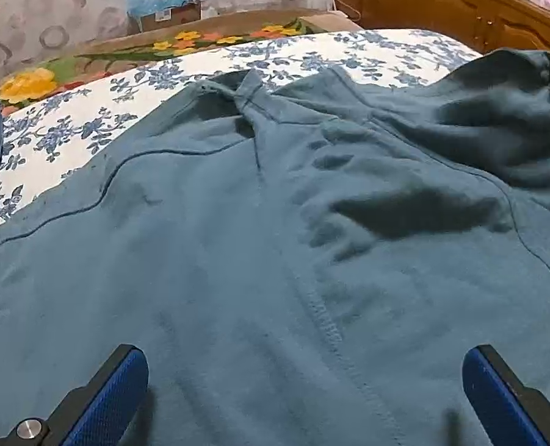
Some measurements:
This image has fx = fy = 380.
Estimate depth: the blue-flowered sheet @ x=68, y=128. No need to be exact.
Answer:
25 centimeters
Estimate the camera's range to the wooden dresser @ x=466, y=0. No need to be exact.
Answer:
114 centimeters
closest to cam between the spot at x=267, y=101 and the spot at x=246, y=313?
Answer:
the spot at x=246, y=313
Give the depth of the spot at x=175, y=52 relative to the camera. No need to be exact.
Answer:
101 centimeters
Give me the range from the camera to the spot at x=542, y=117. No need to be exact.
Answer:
18 centimeters
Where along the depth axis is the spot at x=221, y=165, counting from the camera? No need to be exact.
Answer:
20 centimeters
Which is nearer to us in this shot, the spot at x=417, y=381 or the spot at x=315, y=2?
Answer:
the spot at x=417, y=381
